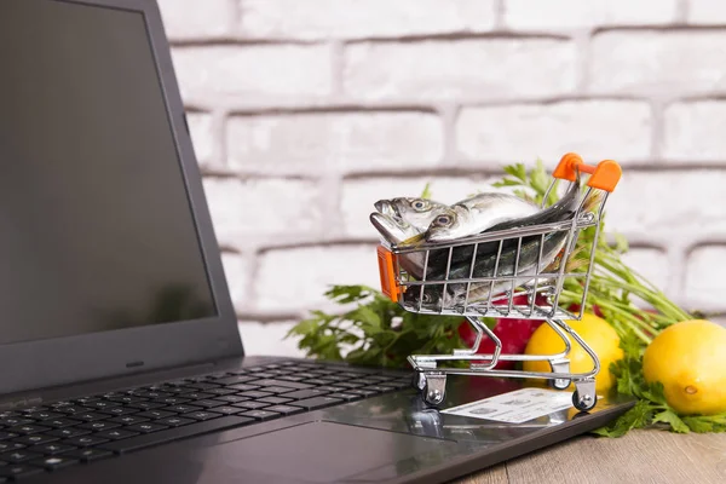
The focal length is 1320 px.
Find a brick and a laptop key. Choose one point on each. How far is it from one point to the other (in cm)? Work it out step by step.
Brick: at (460, 68), depth ≈ 120.1 cm
Laptop key: at (176, 433), depth ≈ 68.3 cm
Offset in the image plane ≈ 31.6 cm
Depth offset = 120.1 - 68.3 = 51.8 cm
Distance = √(offset in the image plane² + depth offset²) = √(31.6² + 51.8²) = 60.7 cm
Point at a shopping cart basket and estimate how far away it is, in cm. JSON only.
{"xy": [506, 287], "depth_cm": 75.6}
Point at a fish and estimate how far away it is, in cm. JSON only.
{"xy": [503, 258], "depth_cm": 75.3}
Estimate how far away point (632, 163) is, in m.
1.200
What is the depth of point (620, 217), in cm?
120.1
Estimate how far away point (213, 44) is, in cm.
121.0
